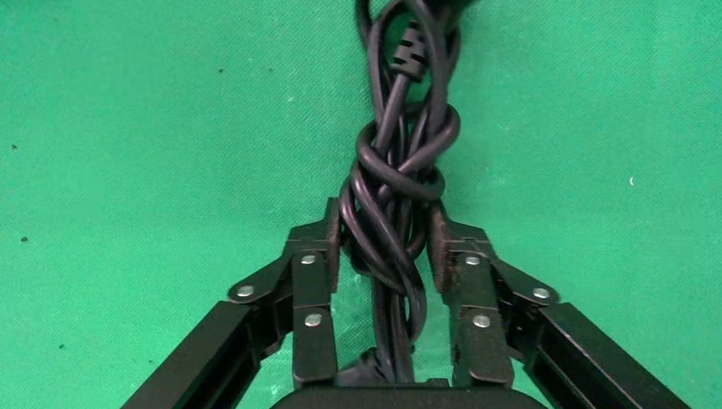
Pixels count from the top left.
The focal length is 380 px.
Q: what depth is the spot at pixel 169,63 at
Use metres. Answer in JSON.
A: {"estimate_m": 0.165}
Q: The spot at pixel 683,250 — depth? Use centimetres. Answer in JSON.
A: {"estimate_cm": 18.5}
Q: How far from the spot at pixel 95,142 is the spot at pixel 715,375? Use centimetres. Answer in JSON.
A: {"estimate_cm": 32.8}
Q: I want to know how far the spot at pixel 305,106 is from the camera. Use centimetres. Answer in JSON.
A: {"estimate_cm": 17.0}
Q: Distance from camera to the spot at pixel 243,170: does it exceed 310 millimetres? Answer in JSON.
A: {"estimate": false}
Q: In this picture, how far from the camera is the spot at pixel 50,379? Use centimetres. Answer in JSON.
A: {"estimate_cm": 19.3}
